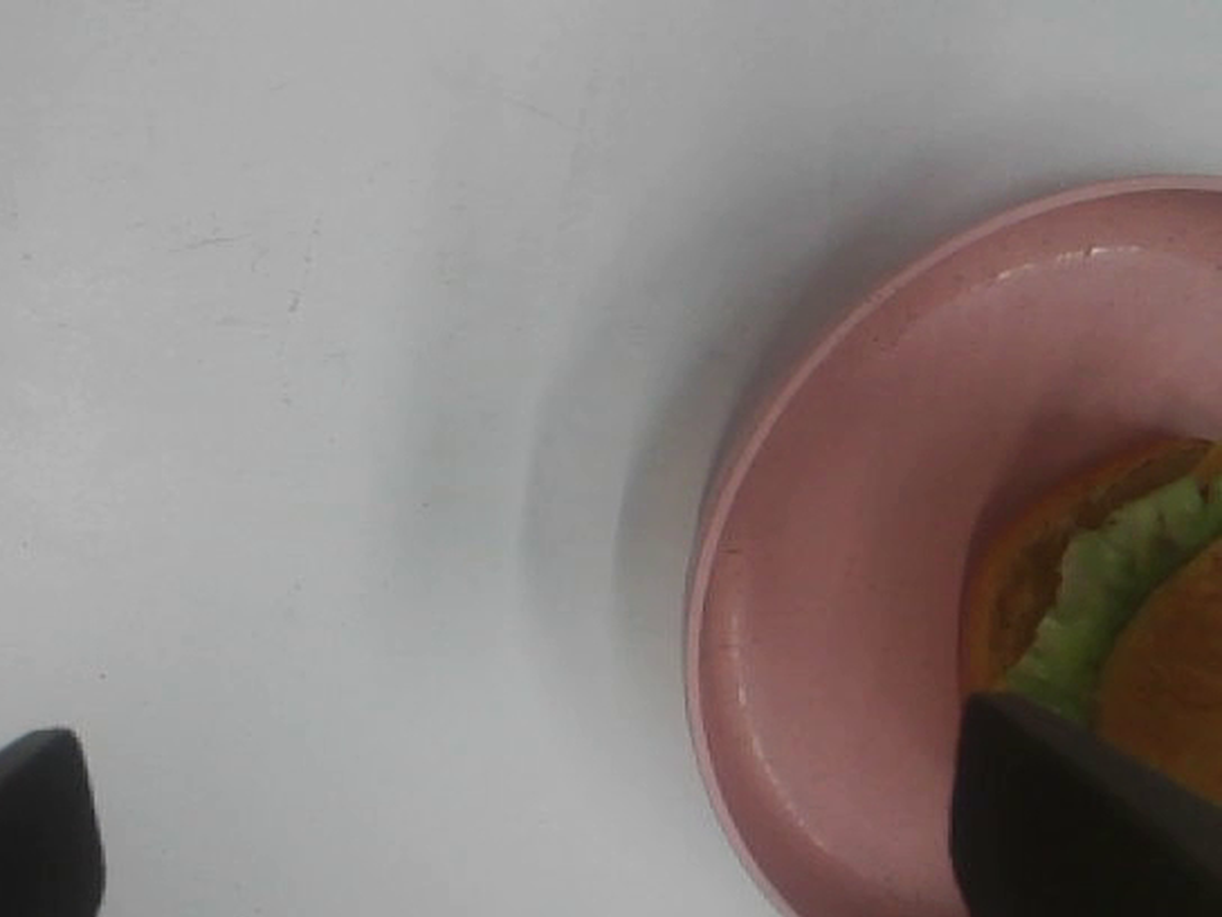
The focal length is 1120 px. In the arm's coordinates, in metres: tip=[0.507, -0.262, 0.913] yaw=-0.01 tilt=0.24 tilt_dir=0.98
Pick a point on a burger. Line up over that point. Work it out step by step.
Burger: at (1110, 585)
Spot straight below the gripper: (406, 521)
Error right in the image ≈ 0.141 m
Error up in the image ≈ -0.004 m
Image right, in the arm's axes = (cos(yaw), sin(yaw)) = (cos(-0.01), sin(-0.01)) = (1.000, -0.010)
Image up, in the arm's axes = (-sin(yaw), cos(yaw)) = (0.010, 1.000)
Move = error right * image right + error up * image up = 0.141 * (1.000, -0.010) + (-0.004) * (0.010, 1.000) = (0.141, -0.005) m
Target = tip + move = (0.507, -0.262) + (0.141, -0.005) = (0.648, -0.267) m
Distance to move = sqrt(0.141^2 + (-0.005)^2) = 0.141 m
Lined up before the move (within 0.02 m)? 0.141 >= 0.02, so no
